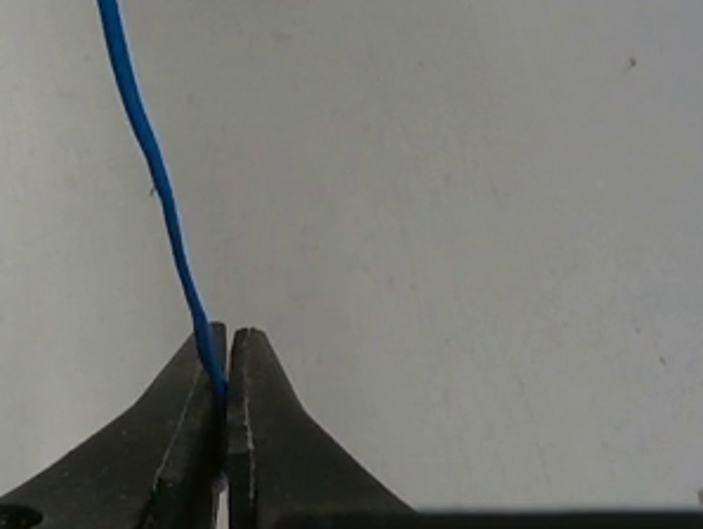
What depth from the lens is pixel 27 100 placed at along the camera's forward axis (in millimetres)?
342

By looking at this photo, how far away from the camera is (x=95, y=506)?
77 millimetres

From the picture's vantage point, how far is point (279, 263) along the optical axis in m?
0.35

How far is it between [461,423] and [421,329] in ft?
0.13

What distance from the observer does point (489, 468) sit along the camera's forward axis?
1.142ft

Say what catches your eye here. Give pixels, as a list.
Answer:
- cable [112, 24]

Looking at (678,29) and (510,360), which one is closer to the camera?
(510,360)

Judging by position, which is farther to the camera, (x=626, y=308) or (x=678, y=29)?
(x=678, y=29)

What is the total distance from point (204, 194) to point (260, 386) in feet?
0.81

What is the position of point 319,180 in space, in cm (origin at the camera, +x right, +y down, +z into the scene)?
(-1.3, -3.4, 37.3)

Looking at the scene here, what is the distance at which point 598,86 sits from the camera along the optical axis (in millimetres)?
448

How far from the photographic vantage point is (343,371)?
1.126 feet

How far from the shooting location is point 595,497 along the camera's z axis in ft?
1.18

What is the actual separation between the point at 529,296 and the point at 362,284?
2.88 inches

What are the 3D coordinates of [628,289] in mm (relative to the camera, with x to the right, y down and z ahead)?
(117, 10, 404)

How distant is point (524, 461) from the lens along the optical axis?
35.5cm

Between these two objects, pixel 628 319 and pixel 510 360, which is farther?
pixel 628 319
